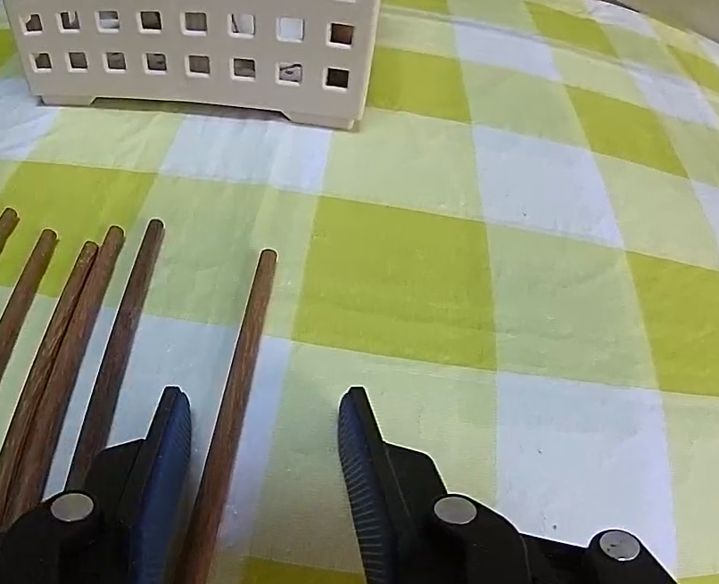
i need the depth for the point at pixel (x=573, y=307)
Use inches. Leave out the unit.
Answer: 6.6
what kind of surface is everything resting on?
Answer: it's all on a cloth with a green and white checked pattern.
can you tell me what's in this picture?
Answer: a black two-fingered gripper is reaching over a checked cloth with several brown wooden sticks, maybe chopsticks, on the left and a cream plastic basket with square holes at the top.
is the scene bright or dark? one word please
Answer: bright
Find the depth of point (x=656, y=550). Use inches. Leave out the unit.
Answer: 4.7
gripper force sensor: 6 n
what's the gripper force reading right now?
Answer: it reads 6 n
